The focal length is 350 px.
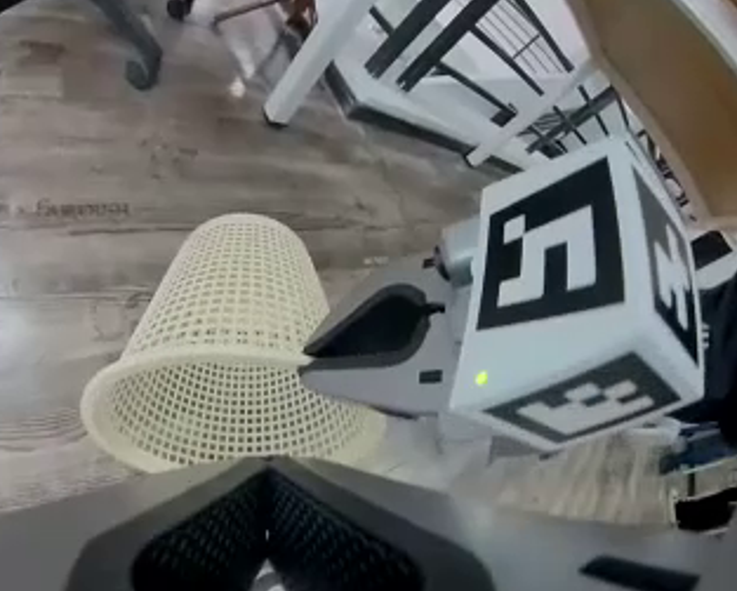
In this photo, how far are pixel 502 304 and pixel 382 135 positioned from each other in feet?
3.817

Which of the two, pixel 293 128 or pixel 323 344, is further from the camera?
pixel 293 128

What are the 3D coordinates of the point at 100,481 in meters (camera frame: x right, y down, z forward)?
(-0.300, 0.229, 0.309)

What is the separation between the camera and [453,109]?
152.2 cm

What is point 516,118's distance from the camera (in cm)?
158.9

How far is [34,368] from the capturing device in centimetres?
29.5

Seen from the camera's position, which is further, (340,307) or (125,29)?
(125,29)

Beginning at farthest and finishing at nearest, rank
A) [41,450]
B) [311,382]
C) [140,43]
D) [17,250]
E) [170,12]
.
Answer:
[170,12] > [140,43] > [17,250] > [41,450] > [311,382]

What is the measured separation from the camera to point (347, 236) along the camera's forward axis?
79.7cm

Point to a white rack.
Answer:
(457, 1)

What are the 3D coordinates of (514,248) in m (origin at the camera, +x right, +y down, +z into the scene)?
(0.052, -0.016, 0.127)

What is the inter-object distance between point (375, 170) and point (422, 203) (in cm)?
19.4

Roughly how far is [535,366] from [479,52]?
5747 mm

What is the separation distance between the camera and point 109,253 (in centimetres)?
41.4

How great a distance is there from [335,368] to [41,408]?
1.234 ft

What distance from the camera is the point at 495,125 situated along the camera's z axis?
1943 millimetres

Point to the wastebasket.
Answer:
(222,340)

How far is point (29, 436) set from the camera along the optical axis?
0.267 m

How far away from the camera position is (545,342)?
10.3 cm
